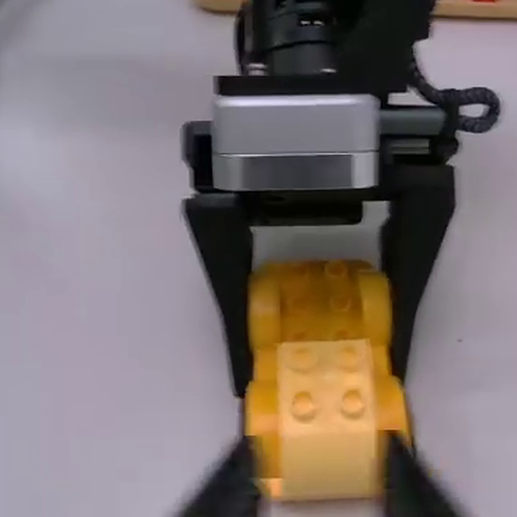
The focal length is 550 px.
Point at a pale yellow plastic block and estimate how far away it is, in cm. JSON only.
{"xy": [326, 388], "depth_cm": 18.6}
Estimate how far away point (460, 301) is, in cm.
26.1
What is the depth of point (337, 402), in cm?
18.3
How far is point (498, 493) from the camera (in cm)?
20.2
